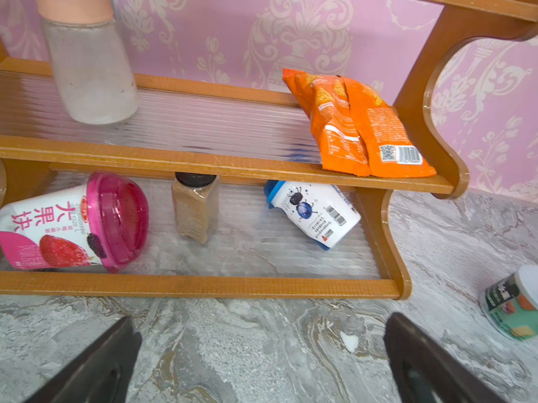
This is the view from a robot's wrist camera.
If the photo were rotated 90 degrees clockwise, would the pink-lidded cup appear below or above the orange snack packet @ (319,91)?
above
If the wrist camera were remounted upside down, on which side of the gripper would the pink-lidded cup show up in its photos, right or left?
right
